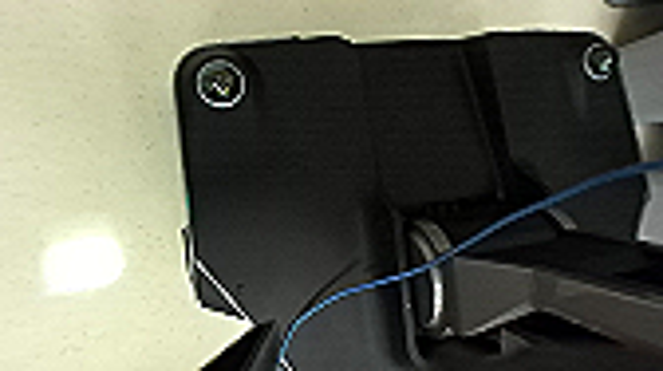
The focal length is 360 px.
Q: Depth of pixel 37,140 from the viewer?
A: 24.8 inches
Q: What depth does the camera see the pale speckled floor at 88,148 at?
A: 25.4 inches
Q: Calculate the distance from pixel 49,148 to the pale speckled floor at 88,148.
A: 2.5 inches
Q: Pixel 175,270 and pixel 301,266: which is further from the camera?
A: pixel 175,270
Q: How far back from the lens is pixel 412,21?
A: 30.4 inches
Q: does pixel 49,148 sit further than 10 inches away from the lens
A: yes
